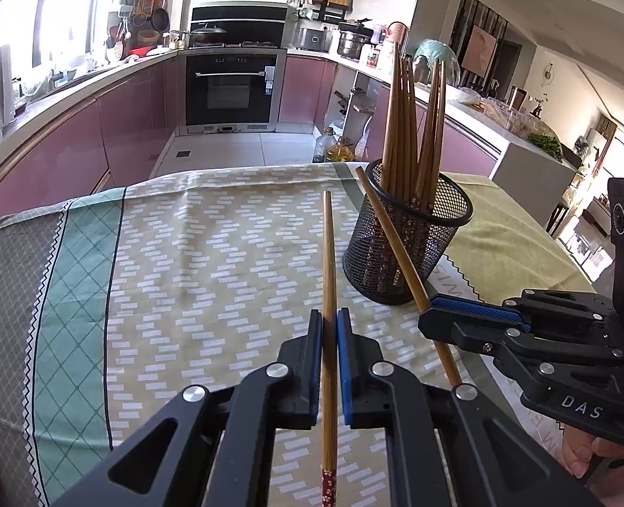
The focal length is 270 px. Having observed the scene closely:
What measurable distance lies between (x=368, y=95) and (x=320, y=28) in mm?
1394

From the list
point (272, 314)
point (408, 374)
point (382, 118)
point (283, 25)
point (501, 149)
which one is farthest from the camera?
point (283, 25)

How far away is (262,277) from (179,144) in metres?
2.194

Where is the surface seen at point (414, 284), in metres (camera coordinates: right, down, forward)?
(0.054, 0.016, 0.134)

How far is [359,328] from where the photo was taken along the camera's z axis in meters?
0.205

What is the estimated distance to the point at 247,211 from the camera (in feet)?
0.932

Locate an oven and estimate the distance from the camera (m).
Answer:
(231, 91), 1.893 m

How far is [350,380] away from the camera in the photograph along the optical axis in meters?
0.076

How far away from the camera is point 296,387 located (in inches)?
2.99

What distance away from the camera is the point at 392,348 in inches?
7.69

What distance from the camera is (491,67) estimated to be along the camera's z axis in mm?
2544

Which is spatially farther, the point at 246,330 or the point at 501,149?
the point at 501,149

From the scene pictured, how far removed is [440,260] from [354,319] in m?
0.134

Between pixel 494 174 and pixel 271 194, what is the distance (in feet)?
2.158

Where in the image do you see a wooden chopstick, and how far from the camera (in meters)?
(328, 249), 0.150 meters

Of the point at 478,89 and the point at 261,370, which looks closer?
the point at 261,370

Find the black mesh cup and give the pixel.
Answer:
(374,262)

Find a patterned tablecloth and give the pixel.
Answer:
[185, 271]

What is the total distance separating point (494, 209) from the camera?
38.7 cm

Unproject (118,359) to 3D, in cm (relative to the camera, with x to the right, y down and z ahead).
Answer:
(-14.2, 7.7, 14.9)

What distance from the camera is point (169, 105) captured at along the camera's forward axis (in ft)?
5.414
